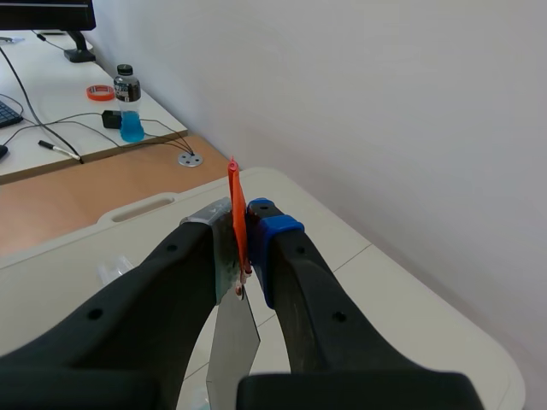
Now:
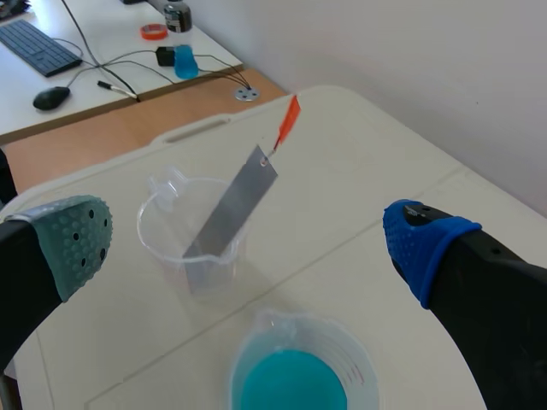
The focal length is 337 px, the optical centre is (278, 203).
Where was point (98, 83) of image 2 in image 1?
[39, 142]
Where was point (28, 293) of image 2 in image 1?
on the gripper
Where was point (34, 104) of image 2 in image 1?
out of view
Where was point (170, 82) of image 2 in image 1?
[115, 145]
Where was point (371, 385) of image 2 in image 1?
out of view
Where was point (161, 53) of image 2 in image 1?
[108, 117]
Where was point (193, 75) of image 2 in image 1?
[139, 139]
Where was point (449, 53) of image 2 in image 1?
[361, 146]
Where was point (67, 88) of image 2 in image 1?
[5, 146]
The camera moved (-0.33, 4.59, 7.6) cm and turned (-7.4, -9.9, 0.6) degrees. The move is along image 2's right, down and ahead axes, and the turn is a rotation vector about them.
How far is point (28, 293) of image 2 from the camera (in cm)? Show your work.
In image 1: it moves with the camera, so can't triangulate
Estimated depth ≈ 8.0 cm
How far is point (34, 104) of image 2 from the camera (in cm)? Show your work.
In image 1: out of view, so can't triangulate
Estimated depth ≈ 83.2 cm
